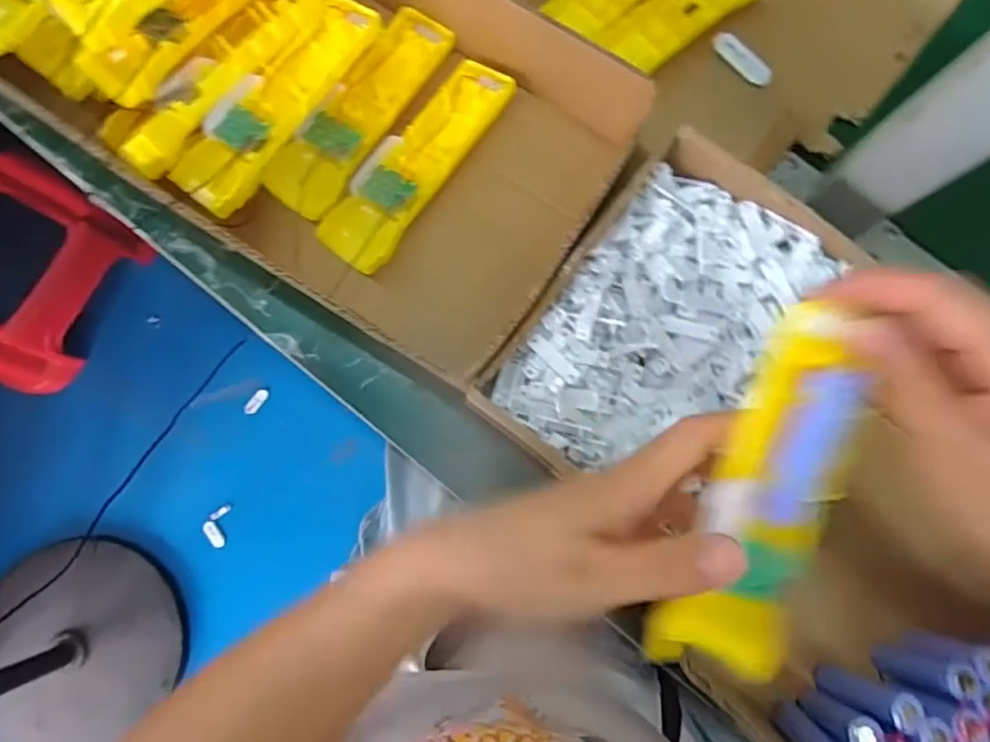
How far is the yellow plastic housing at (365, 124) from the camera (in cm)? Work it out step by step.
Edge pixels: (430, 18), (285, 206)
Physical size ≈ 16.2 cm
Size in the image = √((430 - 285)² + (206 - 18)²) = 237 px
Focal length ≈ 610 px
Distance from the camera = focal length × physical size / size in the image = 610 × 16.2 / 237 = 41.7 cm
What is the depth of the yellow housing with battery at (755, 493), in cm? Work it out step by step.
Edge pixels: (827, 302), (709, 659)
Physical size ≈ 15.7 cm
Size in the image = √((827 - 709)² + (659 - 302)²) = 376 px
Distance from the camera = focal length × physical size / size in the image = 610 × 15.7 / 376 = 25.5 cm
